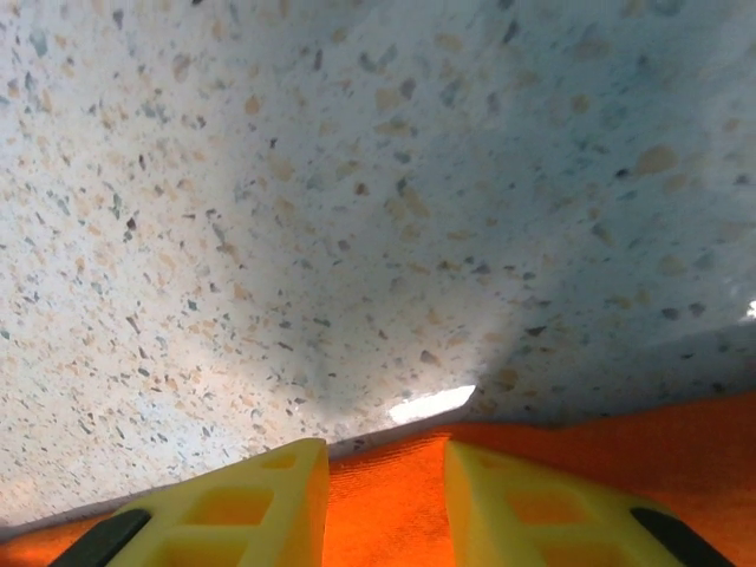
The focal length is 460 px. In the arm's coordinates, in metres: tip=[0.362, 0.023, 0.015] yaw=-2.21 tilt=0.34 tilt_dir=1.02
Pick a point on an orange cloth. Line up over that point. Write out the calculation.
Orange cloth: pixel (662, 436)
Spot straight below the gripper: (393, 444)
Offset right in the image ≈ 0.045 m
Offset up in the image ≈ 0.020 m
Image right, in the arm's axes = (cos(yaw), sin(yaw)) = (cos(-2.21), sin(-2.21)) = (-0.597, -0.803)
Image up, in the arm's axes = (-sin(yaw), cos(yaw)) = (0.803, -0.597)
Move = offset right * image right + offset up * image up = 0.045 * (-0.597, -0.803) + 0.020 * (0.803, -0.597) = (-0.011, -0.048) m
Target = tip + move = (0.362, 0.023) + (-0.011, -0.048) = (0.351, -0.025) m
Distance to move = sqrt((-0.011)^2 + (-0.048)^2) = 0.049 m
Lined up to begin with (within 0.02 m)? 0.049 >= 0.02, so no
